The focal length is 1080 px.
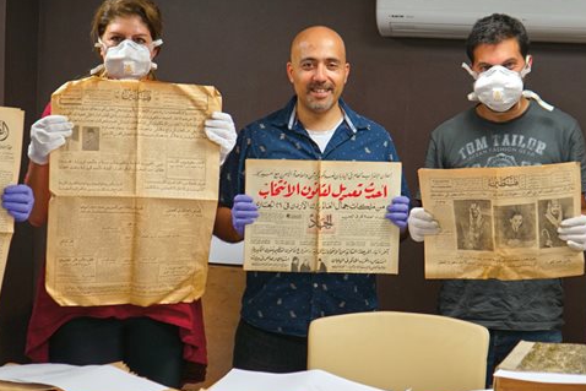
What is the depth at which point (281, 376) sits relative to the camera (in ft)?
7.76

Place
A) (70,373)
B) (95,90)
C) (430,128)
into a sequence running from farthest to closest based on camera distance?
(430,128)
(95,90)
(70,373)

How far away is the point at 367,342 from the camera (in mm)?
2890

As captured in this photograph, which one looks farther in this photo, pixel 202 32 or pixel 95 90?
pixel 202 32

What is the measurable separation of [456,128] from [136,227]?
1007mm

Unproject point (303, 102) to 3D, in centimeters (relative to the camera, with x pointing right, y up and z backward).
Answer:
(3, 27, -318)

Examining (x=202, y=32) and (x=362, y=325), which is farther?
(x=202, y=32)

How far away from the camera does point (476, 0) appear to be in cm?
423

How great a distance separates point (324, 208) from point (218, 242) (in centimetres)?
161

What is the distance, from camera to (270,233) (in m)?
3.03

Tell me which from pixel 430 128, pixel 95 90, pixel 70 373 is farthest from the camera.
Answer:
pixel 430 128

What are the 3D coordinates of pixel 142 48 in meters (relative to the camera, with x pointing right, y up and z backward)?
(-0.41, 0.40, -2.93)

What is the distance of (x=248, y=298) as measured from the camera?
10.6 feet

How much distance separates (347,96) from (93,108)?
1890 millimetres

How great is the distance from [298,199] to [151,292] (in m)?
0.49

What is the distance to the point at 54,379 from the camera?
220 cm

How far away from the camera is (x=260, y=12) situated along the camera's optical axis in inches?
183

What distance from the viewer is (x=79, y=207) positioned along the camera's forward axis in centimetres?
283

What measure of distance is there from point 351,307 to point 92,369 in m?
1.00

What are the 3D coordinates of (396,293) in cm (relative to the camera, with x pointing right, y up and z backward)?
(44, -41, -455)

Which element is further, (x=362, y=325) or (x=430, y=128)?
(x=430, y=128)

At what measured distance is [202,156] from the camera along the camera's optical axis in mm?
2900

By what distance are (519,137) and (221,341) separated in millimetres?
1830
